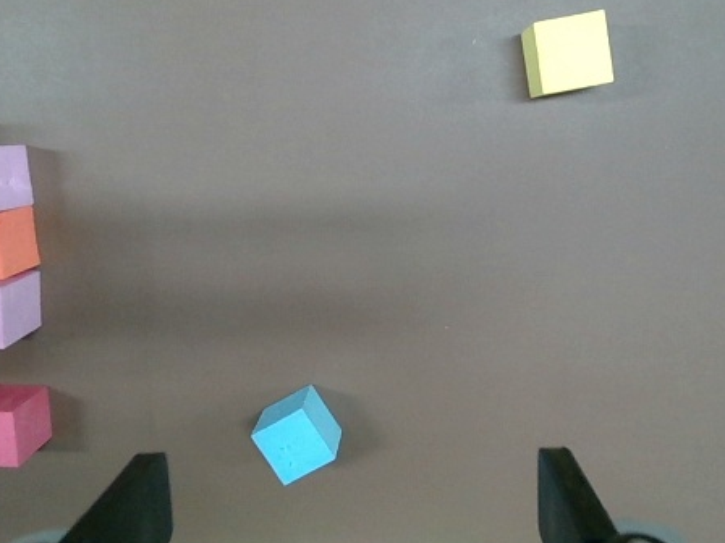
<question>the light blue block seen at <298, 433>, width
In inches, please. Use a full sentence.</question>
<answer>To fit around the light blue block seen at <298, 433>, the fingers should spread 3.0 inches.</answer>
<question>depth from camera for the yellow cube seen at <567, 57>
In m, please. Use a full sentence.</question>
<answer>The yellow cube seen at <567, 57> sits 0.507 metres from the camera.</answer>
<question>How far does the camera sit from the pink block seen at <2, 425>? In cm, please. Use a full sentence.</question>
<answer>The pink block seen at <2, 425> sits 60.2 centimetres from the camera.</answer>
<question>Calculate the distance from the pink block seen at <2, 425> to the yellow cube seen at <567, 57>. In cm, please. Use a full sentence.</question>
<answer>Measured point to point, the pink block seen at <2, 425> and the yellow cube seen at <567, 57> are 62.4 centimetres apart.</answer>
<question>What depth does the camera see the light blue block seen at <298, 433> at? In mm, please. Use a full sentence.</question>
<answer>Relative to the camera, the light blue block seen at <298, 433> sits at a depth of 590 millimetres.</answer>
